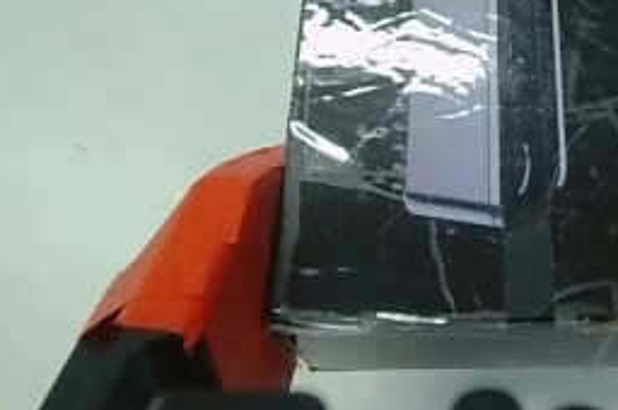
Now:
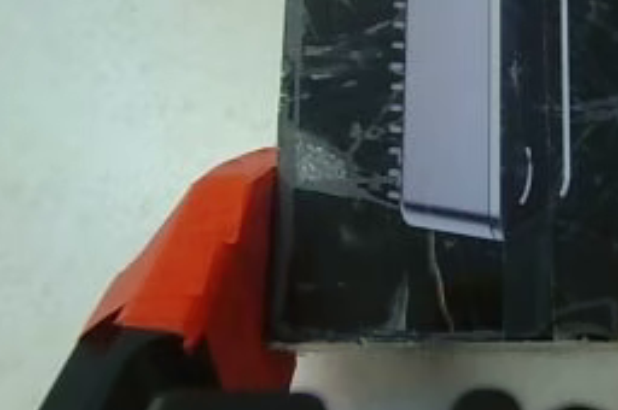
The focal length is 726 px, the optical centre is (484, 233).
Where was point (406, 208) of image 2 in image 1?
moved
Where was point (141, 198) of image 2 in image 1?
hidden
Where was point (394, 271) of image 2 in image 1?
moved
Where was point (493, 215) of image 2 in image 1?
moved
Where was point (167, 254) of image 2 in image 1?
on the gripper
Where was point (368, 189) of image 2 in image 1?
moved
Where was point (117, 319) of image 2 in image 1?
on the gripper
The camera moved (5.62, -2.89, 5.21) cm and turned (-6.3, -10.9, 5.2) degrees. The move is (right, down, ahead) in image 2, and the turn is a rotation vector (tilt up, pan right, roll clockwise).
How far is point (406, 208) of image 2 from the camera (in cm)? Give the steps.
In image 1: it moved, so can't triangulate
Depth by eye: about 10.4 cm
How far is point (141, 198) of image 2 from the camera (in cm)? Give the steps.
In image 1: hidden, so can't triangulate
Depth by eye: about 14.7 cm
